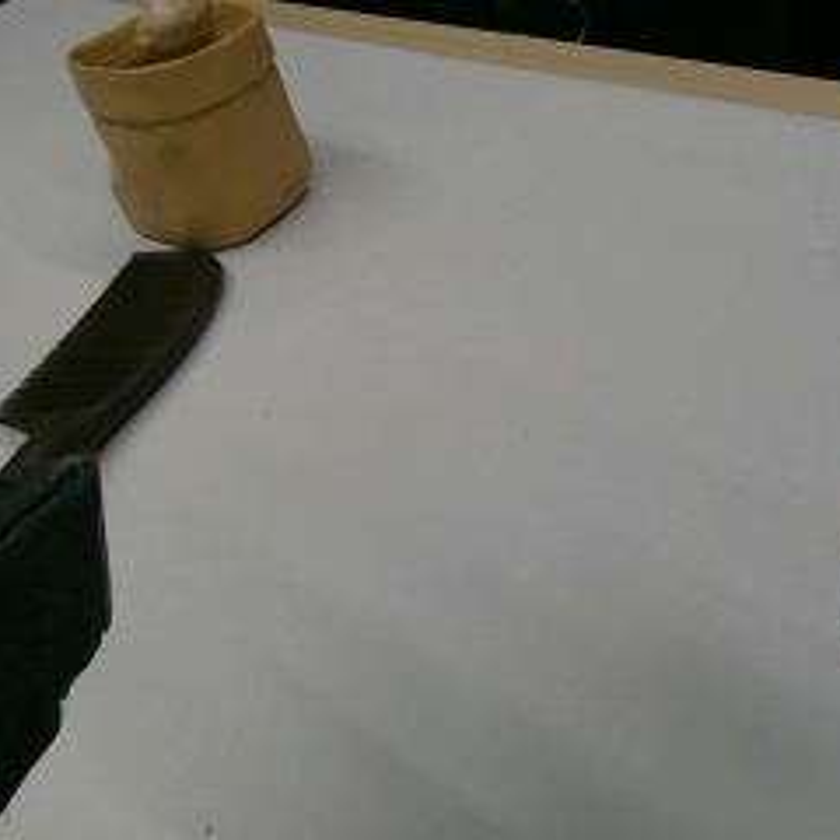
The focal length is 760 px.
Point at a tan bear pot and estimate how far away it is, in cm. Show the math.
Location: (194, 113)
Endpoints: (171, 60), (238, 244)
Span in the image = sqrt((238 - 171)^2 + (244 - 60)^2) = 196 px
True span: about 7.5 cm
Distance from the camera = focal length * true span / span in the image = 760 * 7.5 / 196 = 29.1 cm
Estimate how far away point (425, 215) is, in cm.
32.3
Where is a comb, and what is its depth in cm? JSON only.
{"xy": [120, 351], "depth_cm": 26.9}
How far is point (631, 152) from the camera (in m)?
0.343
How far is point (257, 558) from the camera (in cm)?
20.8
